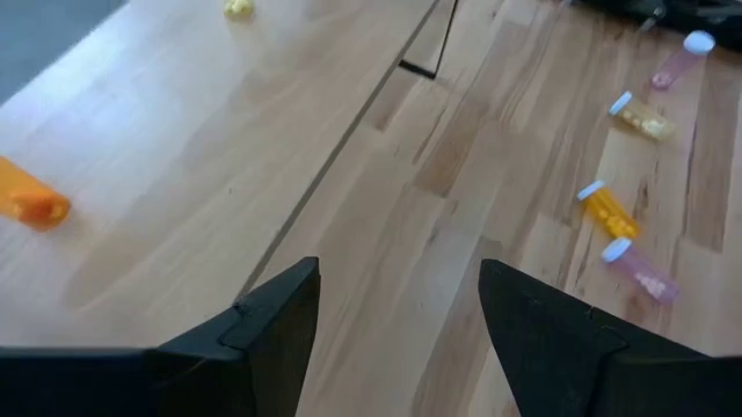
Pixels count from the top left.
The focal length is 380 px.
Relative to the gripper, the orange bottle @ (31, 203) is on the left.
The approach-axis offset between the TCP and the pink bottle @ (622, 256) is 22.0 centimetres.
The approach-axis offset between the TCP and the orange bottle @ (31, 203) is 7.8 centimetres.
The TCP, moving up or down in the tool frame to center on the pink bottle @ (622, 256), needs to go 10.4 centimetres down.
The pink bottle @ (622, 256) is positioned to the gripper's right.
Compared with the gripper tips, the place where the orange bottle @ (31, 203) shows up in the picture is higher.
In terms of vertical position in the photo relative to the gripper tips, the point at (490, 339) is further down.
